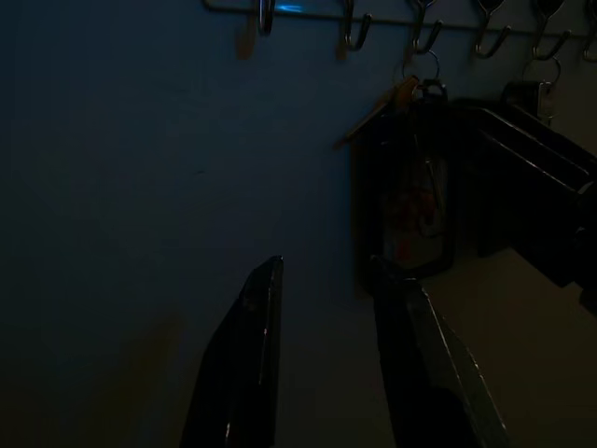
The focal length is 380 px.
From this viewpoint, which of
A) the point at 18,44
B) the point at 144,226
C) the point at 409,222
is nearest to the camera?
the point at 18,44

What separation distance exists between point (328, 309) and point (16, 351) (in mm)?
148

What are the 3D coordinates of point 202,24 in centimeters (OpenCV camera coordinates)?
(-3.8, -7.7, 14.8)

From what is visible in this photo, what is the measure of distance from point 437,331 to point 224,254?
126mm

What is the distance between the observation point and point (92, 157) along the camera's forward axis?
0.147 meters

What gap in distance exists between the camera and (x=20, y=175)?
14.0 cm

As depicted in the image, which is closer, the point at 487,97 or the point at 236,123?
the point at 236,123

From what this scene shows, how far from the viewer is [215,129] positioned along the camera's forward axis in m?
0.164

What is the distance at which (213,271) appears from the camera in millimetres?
183

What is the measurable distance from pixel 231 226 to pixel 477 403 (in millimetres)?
136

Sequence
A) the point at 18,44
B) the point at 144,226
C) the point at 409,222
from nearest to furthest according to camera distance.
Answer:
the point at 18,44
the point at 144,226
the point at 409,222

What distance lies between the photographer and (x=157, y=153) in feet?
0.514

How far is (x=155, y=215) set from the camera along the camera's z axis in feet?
0.539

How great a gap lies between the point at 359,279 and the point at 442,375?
0.518 ft

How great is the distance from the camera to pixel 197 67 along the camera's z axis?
152mm

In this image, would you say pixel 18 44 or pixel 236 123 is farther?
pixel 236 123

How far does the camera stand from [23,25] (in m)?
0.126

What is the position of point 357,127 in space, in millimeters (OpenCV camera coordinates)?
(28, -48, 190)

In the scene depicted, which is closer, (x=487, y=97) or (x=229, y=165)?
(x=229, y=165)

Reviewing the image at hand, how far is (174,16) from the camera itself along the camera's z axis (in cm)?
14.3

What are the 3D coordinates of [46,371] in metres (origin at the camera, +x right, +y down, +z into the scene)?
(-0.110, 0.064, 0.164)

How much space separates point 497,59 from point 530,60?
1.01 inches

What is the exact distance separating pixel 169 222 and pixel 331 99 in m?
0.095
